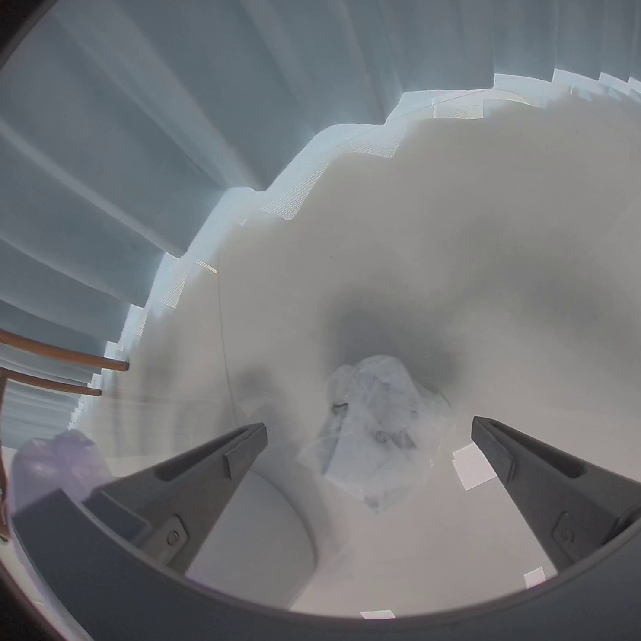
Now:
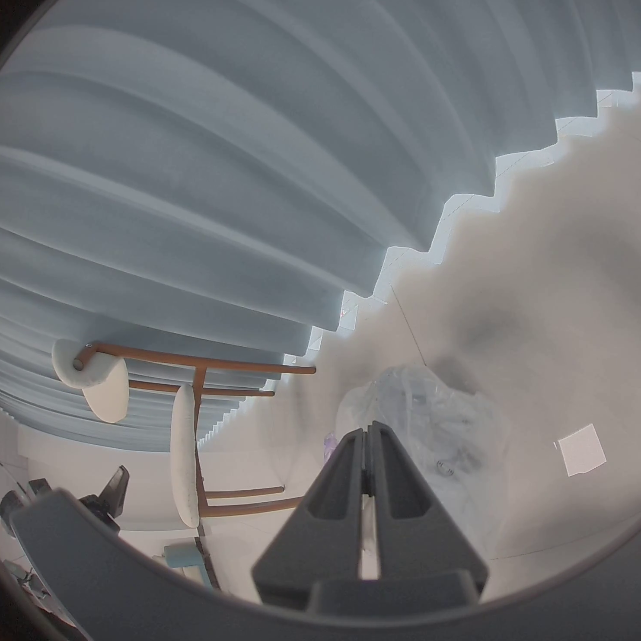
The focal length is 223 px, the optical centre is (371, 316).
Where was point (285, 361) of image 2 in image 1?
[106, 348]
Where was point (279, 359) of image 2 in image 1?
[100, 347]
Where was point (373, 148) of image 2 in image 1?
[211, 20]
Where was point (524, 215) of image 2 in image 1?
[428, 157]
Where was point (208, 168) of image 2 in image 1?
out of view
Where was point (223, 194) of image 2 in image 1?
out of view
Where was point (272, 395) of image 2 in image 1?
[97, 392]
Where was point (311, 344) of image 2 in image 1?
[130, 328]
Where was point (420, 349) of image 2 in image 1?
[226, 349]
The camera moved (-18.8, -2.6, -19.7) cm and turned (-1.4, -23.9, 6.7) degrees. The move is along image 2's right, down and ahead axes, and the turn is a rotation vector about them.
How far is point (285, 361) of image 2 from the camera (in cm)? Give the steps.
Same point in image 1: (106, 348)
Lens distortion: too large to triangulate
Estimated depth ~ 89.8 cm
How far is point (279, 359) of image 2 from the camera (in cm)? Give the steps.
Same point in image 1: (100, 347)
Lens distortion: too large to triangulate
Estimated depth ~ 88.1 cm
